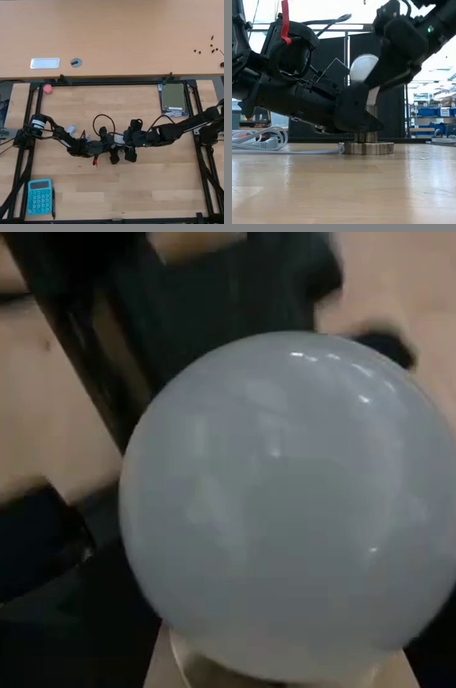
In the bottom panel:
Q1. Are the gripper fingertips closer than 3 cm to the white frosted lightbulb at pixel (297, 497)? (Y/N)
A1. N

